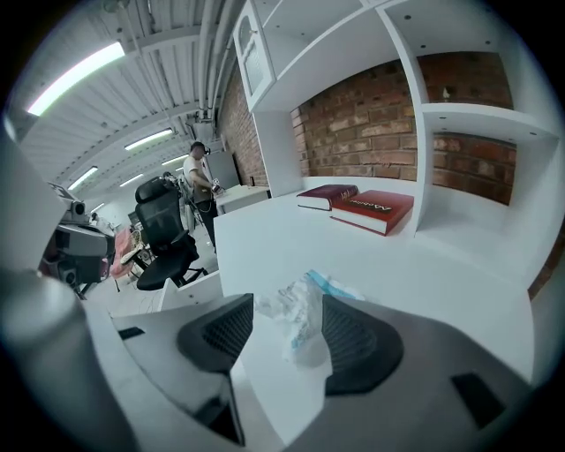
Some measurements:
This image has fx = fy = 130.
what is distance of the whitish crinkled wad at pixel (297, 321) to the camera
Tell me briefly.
Maybe 5.0 inches.
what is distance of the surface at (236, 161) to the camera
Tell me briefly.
Maybe 97.2 inches.
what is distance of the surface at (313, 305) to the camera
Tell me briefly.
Maybe 5.4 inches.
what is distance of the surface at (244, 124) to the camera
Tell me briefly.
Maybe 58.2 inches.
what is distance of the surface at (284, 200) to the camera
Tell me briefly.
Maybe 26.7 inches.
